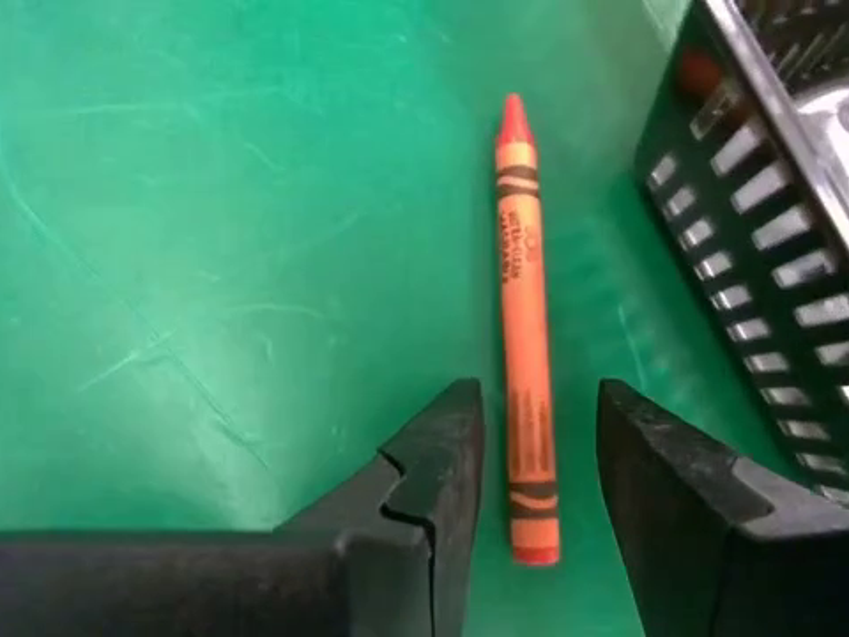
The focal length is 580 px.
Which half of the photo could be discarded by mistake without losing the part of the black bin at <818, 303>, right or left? left
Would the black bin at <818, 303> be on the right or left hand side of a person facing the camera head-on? left
